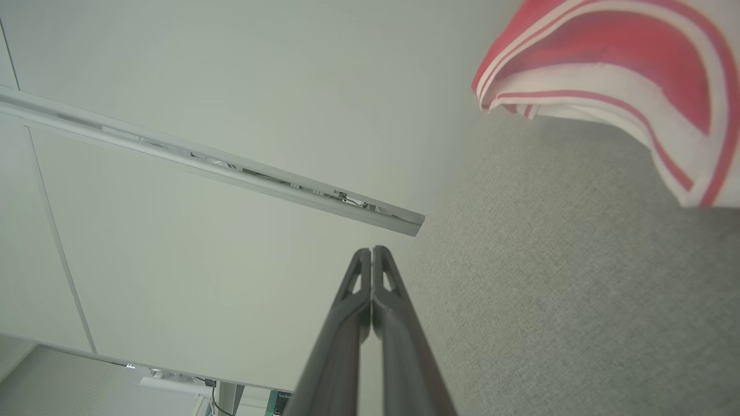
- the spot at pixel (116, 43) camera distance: 387 millimetres
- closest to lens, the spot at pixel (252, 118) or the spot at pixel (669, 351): the spot at pixel (669, 351)
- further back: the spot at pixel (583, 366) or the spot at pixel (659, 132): the spot at pixel (583, 366)
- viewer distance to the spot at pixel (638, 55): 121 millimetres
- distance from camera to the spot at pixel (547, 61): 160 millimetres
